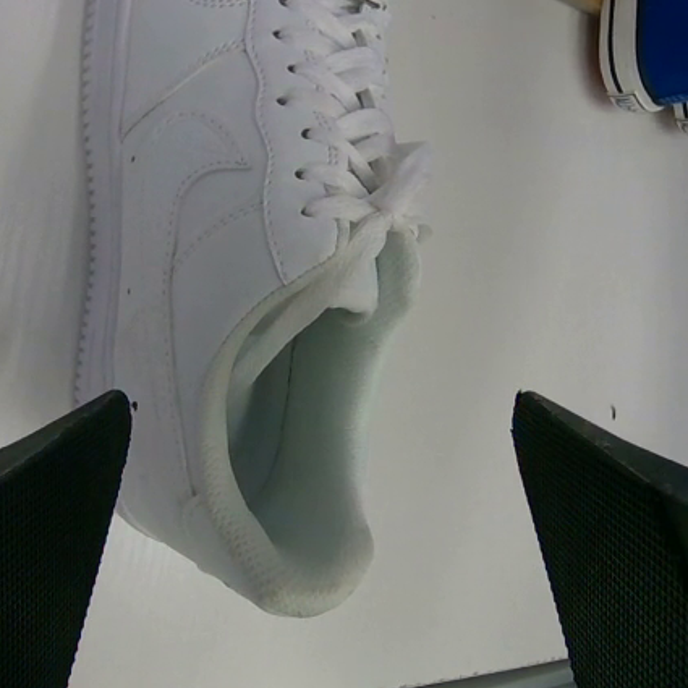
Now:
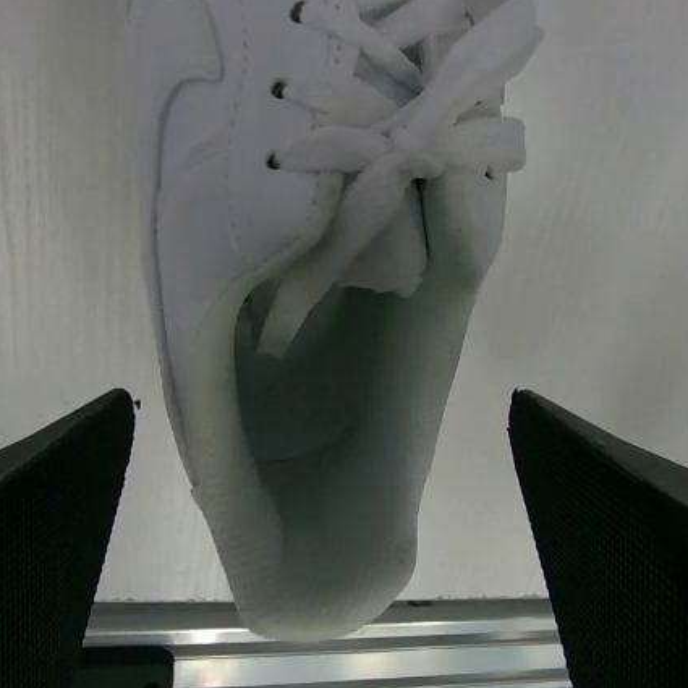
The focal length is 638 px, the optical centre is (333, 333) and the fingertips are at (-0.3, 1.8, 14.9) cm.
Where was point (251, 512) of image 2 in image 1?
[246, 510]
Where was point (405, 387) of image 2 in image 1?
[348, 404]
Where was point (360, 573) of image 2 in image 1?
[341, 549]
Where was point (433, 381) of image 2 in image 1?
[368, 396]
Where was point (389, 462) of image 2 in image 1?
[338, 468]
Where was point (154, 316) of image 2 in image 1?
[159, 348]
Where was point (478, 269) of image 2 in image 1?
[410, 300]
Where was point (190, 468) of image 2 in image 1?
[188, 479]
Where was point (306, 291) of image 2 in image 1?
[301, 314]
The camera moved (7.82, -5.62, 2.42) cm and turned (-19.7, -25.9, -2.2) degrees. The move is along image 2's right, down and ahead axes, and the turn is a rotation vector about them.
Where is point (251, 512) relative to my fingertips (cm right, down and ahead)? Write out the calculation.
Same point in image 1: (246, 510)
Lens distortion: small
Without the rotation = (246, 510) rotated by (19.7, 25.9, 2.2) degrees = (540, 287)
Parallax in x = 540 - 251 = 289 px
Pixels from centre = 540 - 333 = 207 px
Depth = (focal length * move right - pixels from centre * move ahead) / parallax = (638 * 7.82 - 207 * 2.42) / 289 = (4989.16 - 500.94) / 289 = 4488.22 / 289 = 15.5 cm
Right of the camera = (x - centre x) * depth / focal length = (251 - 333) * 15.5 / 638 = -2.0 cm
Down from the camera = (y - centre y) * depth / focal length = (512 - 333) * 15.5 / 638 = 4.3 cm
Offset = (right, down, depth) - fingertips = (-2.0, 4.3, 15.5) - (-0.3, 1.8, 14.9) = (-1.7, 2.5, 0.6) cm
If I closed now, would that point be between the fingertips? no
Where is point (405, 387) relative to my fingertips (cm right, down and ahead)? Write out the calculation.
Same point in image 1: (348, 404)
Lens distortion: small
Without the rotation = (348, 404) rotated by (19.7, 25.9, 2.2) degrees = (670, 179)
Parallax in x = 670 - 405 = 265 px
Pixels from centre = 670 - 333 = 337 px
Depth = (focal length * move right - pixels from centre * move ahead) / parallax = (638 * 7.82 - 337 * 2.42) / 265 = (4989.16 - 815.54) / 265 = 4173.62 / 265 = 15.7 cm
Right of the camera = (x - centre x) * depth / focal length = (405 - 333) * 15.7 / 638 = 1.8 cm
Down from the camera = (y - centre y) * depth / focal length = (387 - 333) * 15.7 / 638 = 1.3 cm
Offset = (right, down, depth) - fingertips = (1.8, 1.3, 15.7) - (-0.3, 1.8, 14.9) = (2.1, -0.5, 0.8) cm
If I closed now, would that point be between the fingertips? maybe
